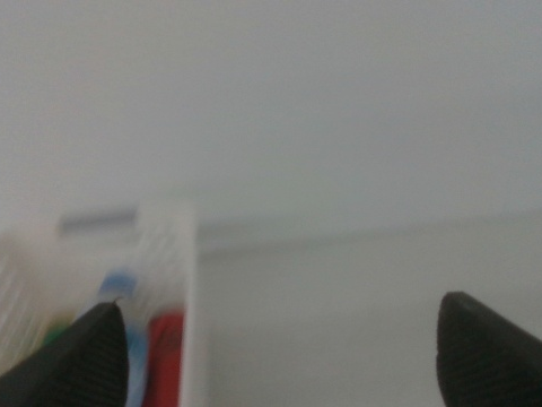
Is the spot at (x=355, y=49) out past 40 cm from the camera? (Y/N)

Y

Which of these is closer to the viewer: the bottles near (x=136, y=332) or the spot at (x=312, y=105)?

the bottles near (x=136, y=332)

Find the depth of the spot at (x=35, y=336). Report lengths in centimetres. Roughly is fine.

48 cm

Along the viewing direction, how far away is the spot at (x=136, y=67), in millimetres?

504 mm

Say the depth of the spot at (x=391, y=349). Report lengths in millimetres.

489 mm

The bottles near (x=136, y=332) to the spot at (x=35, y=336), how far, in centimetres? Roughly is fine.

10 cm

